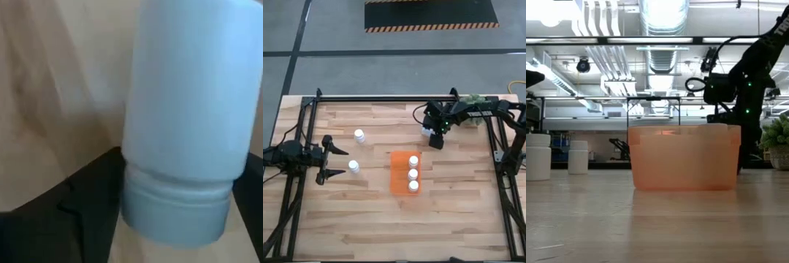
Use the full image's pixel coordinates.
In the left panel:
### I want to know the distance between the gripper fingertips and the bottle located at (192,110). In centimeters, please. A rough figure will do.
About 4 centimetres.

